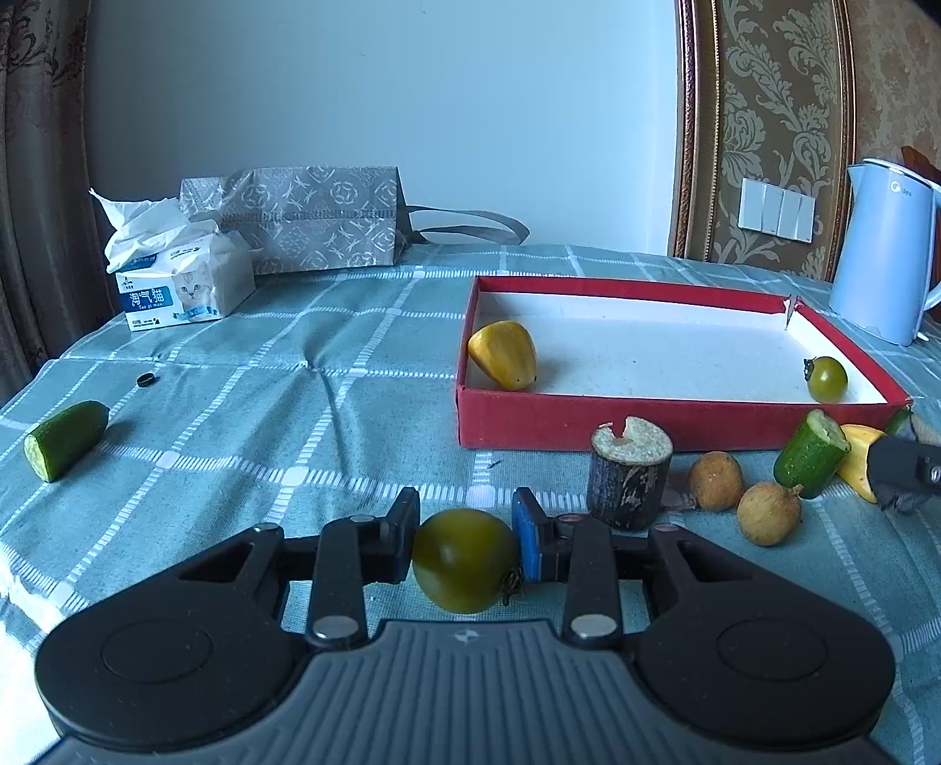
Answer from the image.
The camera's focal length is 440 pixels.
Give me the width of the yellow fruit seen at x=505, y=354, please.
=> 1.8 in
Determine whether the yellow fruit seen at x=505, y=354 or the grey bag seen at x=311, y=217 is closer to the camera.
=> The yellow fruit
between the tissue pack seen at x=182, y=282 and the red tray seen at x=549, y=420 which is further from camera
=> The tissue pack
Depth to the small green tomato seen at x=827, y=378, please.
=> 9.0 in
